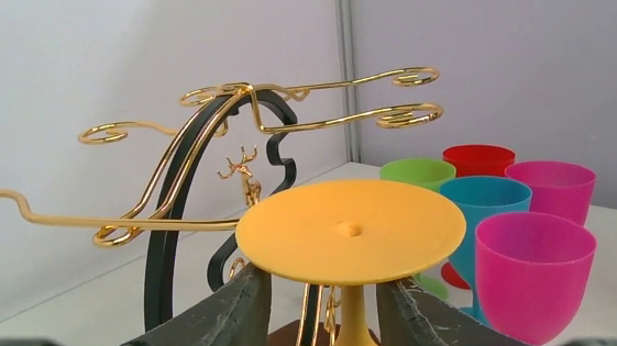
Because of the red cup at (x=477, y=154), which side of the frame is the risky lane, left or right?
(1) right (2) left
1
If the arm reached for the image centre instead of the green cup at (x=429, y=174), which way would it need to shift to reach the green cup at (x=429, y=174), right or left?
(1) left (2) right
2
Someone facing the camera is told to glance toward the red cup at (x=477, y=154). With 12 o'clock straight ahead, should they glance nearer 9 o'clock or 3 o'clock?
(1) 9 o'clock (2) 3 o'clock
1
